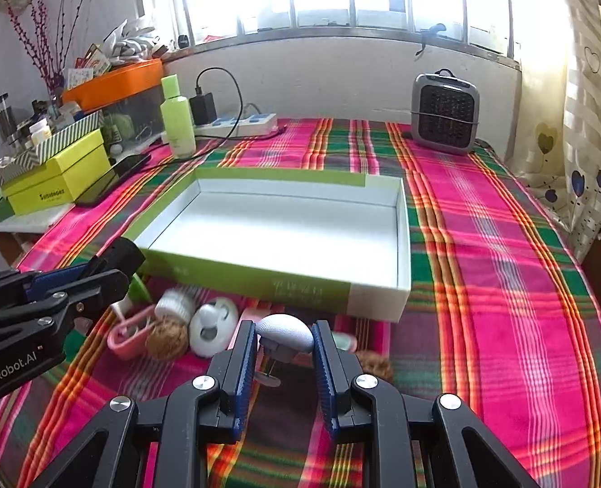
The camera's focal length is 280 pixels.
- Is it more than 20 centimeters from the camera to the heater at 446,113? Yes or no?
- yes
- i need the depth for the pink clip at 130,336
Answer in cm. Tell me briefly.
- 16.4 centimeters from the camera.
- Tell me how far into the scene the white brush at 177,302 sits, measured from the camera. Answer in cm. Tell me briefly.
- Roughly 17.4 centimeters from the viewpoint.
- how far the walnut at 166,341 from the small white knob at 286,332
Answer in cm. Tell me briefly.
- Around 9.2 centimeters.
- does the camera sit more than 30 centimeters from the walnut at 166,341
Yes or no?
- no
- need distance the heater at 446,113 to the plaid table at 509,318
Answer in cm. Tell me briefly.
- About 34.9 centimeters.
- Work out how far the spot at 321,257 is from the camera's viewpoint. Answer in cm. Tell me briefly.
- Estimated at 23.4 centimeters.
- Which of the small white knob at 286,332 and the plaid table at 509,318 is at the front, depth-wise? Answer in a sentence.
- It looks like the small white knob is nearer.
